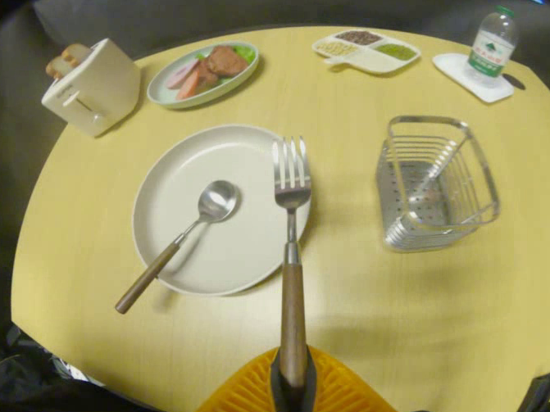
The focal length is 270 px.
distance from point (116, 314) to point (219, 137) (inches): 11.4
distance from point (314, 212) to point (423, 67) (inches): 14.6
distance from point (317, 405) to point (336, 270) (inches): 7.1
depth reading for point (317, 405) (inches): 2.8
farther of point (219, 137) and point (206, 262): point (219, 137)
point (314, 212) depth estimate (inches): 10.9
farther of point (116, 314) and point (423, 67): point (423, 67)
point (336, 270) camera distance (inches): 9.6
